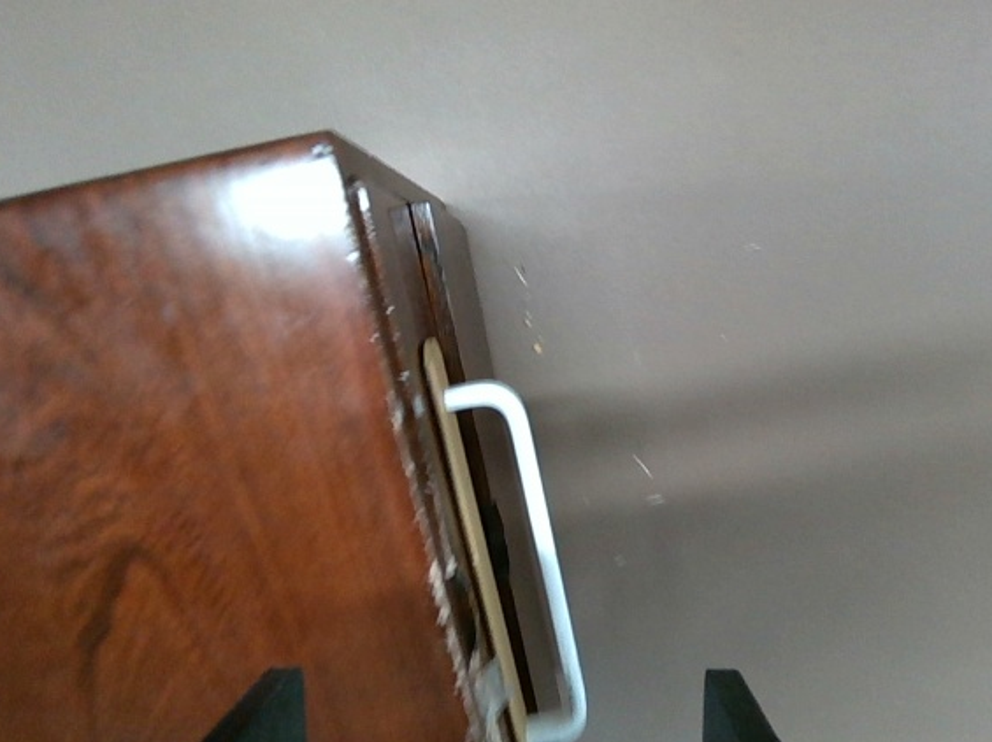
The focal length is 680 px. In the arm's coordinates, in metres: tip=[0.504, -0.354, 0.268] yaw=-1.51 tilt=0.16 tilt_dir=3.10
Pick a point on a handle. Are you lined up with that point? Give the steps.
Handle: pixel (552, 732)
Going straight down, the gripper lands at: (526, 514)
Gap right in the image ≈ 0.009 m
Gap up in the image ≈ -0.103 m
Image right, in the arm's axes = (cos(yaw), sin(yaw)) = (cos(-1.51), sin(-1.51)) = (0.061, -0.998)
Image up, in the arm's axes = (-sin(yaw), cos(yaw)) = (0.998, 0.061)
Move = gap right * image right + gap up * image up = 0.009 * (0.061, -0.998) + (-0.103) * (0.998, 0.061) = (-0.102, -0.015) m
Goal = tip + move = (0.504, -0.354) + (-0.102, -0.015) = (0.402, -0.369) m
Distance to move = sqrt((-0.102)^2 + (-0.015)^2) = 0.103 m
Lined up (within 0.02 m)? 0.103 >= 0.02, so no
